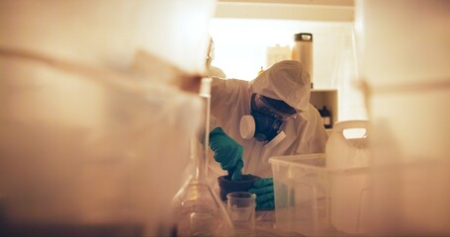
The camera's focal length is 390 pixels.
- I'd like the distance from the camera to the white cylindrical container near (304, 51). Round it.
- about 217 centimetres
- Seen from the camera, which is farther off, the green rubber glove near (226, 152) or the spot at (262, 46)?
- the spot at (262, 46)
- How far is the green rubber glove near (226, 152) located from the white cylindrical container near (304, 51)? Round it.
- about 123 centimetres
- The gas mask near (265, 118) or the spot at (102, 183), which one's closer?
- the spot at (102, 183)
